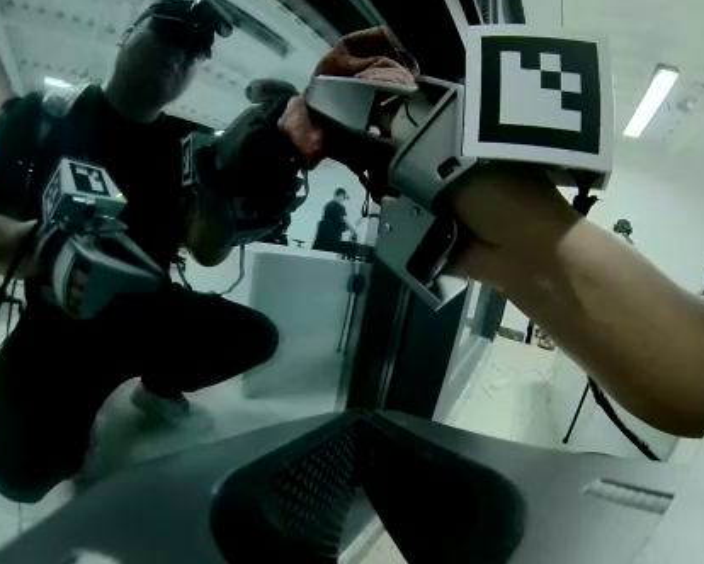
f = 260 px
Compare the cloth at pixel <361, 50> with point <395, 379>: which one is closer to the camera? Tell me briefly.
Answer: The cloth at pixel <361, 50>, I think.
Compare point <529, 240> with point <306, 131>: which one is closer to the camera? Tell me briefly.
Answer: Point <529, 240>, I think.
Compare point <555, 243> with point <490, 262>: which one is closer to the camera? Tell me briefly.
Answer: Point <555, 243>, I think.
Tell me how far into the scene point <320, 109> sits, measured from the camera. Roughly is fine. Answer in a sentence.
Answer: It's 15 centimeters away.
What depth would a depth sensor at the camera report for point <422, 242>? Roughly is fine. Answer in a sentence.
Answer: Its depth is about 15 centimeters.
